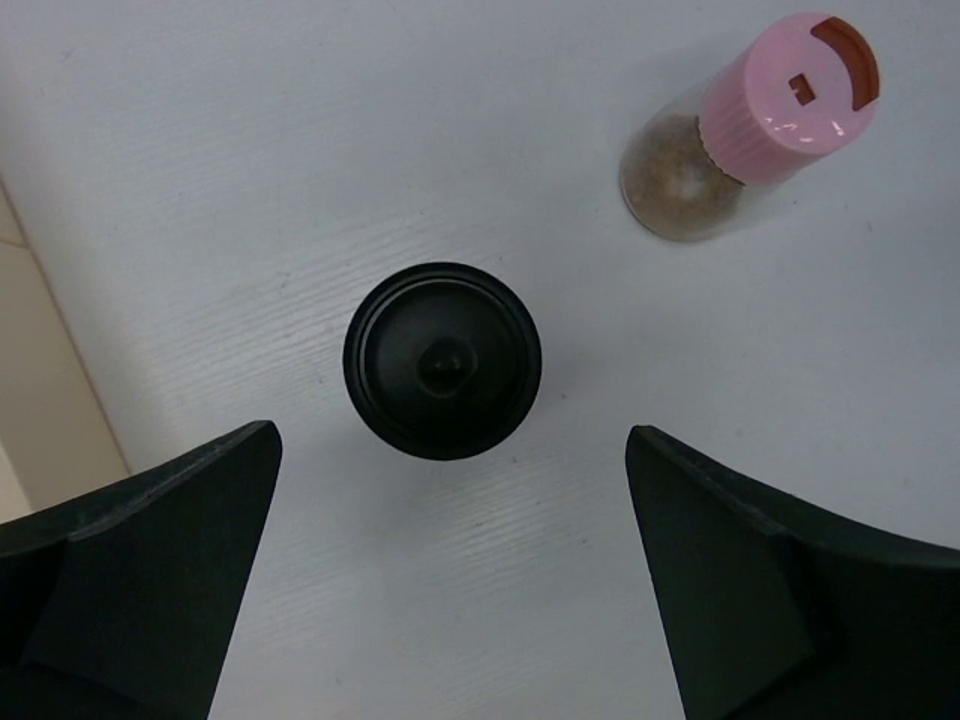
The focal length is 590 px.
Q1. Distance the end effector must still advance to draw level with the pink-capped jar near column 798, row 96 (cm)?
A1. 10.6 cm

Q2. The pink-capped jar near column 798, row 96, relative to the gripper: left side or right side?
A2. right

